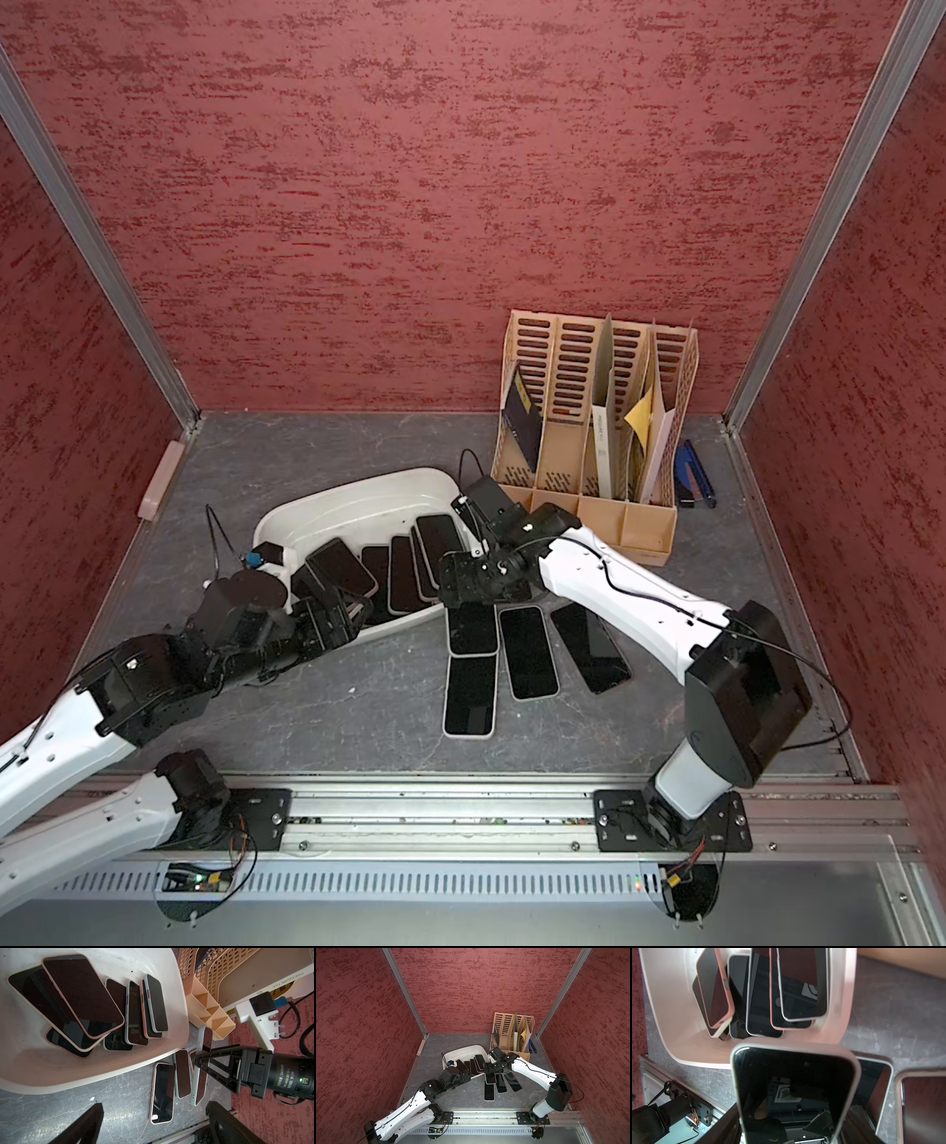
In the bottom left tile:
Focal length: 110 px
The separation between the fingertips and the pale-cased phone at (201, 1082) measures 163 mm.
